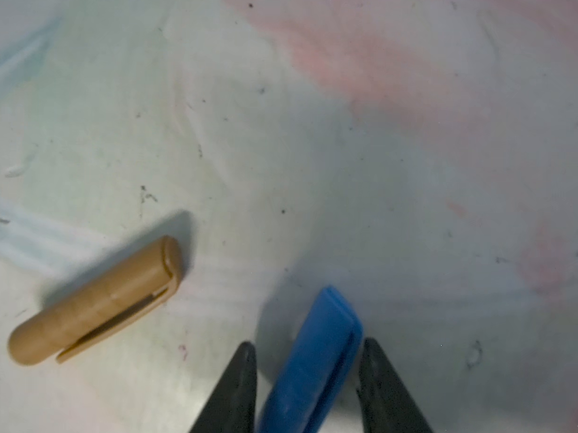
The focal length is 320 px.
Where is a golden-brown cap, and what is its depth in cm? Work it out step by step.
Position in the image: (96, 306)
Endpoints: (15, 362), (181, 257)
Apparent size = √((181 − 15)² + (362 − 257)²) = 196 px
Real size ≈ 5.9 cm
Distance = focal length × real size ÷ apparent size = 320 × 5.9 ÷ 196 = 9.6 cm
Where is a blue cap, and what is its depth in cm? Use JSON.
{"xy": [313, 375], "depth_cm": 8.6}
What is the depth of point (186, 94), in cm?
10.5
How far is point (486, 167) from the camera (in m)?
0.10
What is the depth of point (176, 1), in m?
0.11
